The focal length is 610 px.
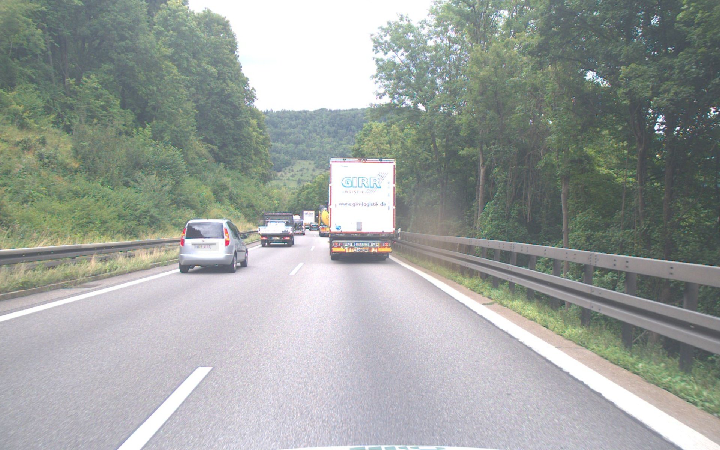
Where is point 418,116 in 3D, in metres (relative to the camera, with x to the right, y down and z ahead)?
(4.03, -7.67, 46.62)

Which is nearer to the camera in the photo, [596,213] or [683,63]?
[683,63]

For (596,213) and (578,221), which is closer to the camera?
(578,221)

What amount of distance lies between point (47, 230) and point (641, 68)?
824 inches

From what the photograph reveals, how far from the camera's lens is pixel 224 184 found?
59868mm

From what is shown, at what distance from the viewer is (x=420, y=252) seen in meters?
27.8

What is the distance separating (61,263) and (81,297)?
334 cm

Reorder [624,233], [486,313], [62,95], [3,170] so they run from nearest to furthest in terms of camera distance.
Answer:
[486,313], [624,233], [3,170], [62,95]

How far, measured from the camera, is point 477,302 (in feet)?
38.1

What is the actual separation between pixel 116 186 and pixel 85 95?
662 inches

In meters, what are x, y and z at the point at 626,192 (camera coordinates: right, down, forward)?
(9.01, -0.96, 20.98)

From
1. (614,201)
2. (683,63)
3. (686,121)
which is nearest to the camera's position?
(683,63)

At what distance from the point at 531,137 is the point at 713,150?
9.26 m

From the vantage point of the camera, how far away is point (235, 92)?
7821 cm

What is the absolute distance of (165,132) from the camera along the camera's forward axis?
2125 inches

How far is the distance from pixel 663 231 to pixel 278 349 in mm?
13366

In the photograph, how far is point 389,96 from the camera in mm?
44479

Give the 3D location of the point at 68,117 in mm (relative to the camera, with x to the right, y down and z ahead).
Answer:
(-24028, -8032, 48909)

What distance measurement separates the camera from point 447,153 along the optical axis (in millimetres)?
45629

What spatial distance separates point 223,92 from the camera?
255ft

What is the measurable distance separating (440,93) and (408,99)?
6498 millimetres

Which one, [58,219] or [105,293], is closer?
[105,293]

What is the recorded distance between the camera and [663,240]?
16.7m
